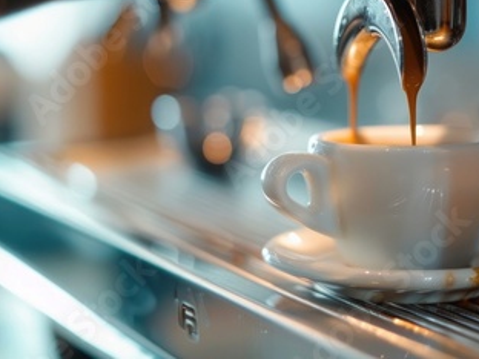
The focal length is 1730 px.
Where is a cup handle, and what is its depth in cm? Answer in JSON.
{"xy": [315, 187], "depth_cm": 70.1}
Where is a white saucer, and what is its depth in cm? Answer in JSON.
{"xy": [406, 284], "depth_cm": 66.7}
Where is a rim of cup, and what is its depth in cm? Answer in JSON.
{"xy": [404, 137], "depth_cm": 74.6}
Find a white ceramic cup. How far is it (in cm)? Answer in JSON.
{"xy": [399, 192], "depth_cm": 68.4}
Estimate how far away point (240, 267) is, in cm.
74.8
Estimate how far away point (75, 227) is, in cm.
85.4
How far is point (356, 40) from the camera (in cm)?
71.4
